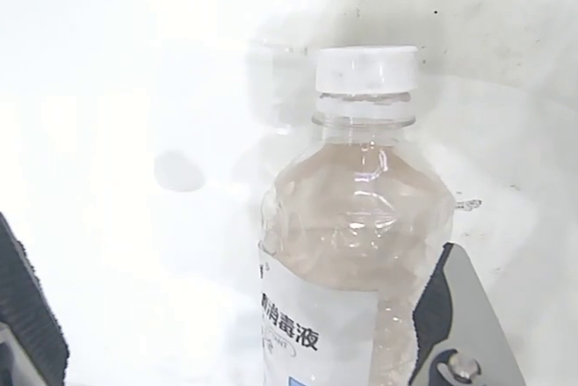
How far does the camera sit from the white cap?
a: 21.9 centimetres b: 11.2 centimetres
Answer:
b
Camera-to-bottle range?
a: 12.0 centimetres b: 17.4 centimetres
Answer:
a
how wide the white cap is?
a: 1.3 centimetres b: 2.4 centimetres
Answer:
a
longest dimension the white cap
a: 0.4 centimetres b: 1.5 centimetres c: 2.8 centimetres d: 0.8 centimetres
Answer:
c
